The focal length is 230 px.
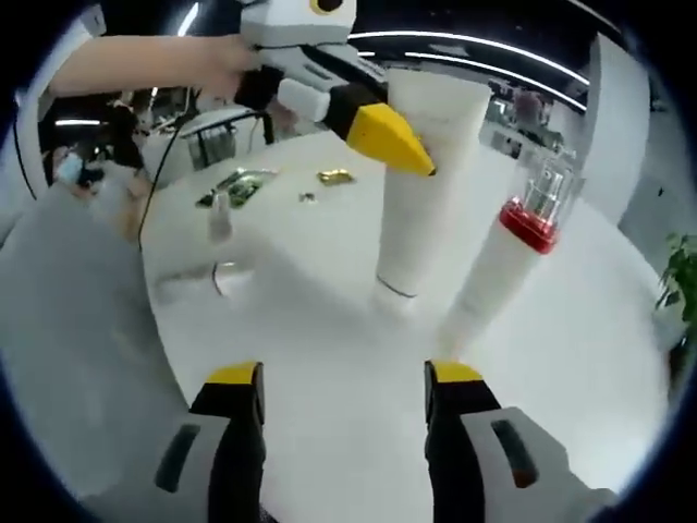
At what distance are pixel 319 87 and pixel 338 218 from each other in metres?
0.224

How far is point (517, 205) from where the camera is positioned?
0.318ft

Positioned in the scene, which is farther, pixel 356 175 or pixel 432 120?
pixel 356 175

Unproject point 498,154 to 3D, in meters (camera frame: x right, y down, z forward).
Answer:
(0.647, -0.457, 0.732)

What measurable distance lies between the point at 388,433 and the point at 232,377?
0.117m

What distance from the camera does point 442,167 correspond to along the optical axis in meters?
0.110

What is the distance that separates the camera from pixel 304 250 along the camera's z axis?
270 mm

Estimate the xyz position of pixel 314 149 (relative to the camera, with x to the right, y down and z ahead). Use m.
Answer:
(-0.082, -0.307, 0.570)

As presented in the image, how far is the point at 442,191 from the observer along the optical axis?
0.119 metres

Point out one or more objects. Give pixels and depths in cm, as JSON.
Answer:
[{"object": "white table", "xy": [327, 327], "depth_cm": 19.6}, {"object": "white tube", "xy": [419, 207], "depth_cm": 13.0}]

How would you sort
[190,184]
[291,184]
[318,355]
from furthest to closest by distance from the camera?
1. [190,184]
2. [291,184]
3. [318,355]

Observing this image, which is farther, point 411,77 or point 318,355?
point 318,355

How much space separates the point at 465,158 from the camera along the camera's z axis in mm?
106

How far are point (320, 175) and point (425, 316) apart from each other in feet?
1.104

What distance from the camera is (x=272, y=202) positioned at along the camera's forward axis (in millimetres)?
355

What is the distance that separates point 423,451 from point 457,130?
204 millimetres

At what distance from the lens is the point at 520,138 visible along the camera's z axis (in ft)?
5.333

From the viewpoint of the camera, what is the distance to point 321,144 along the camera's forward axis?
613mm
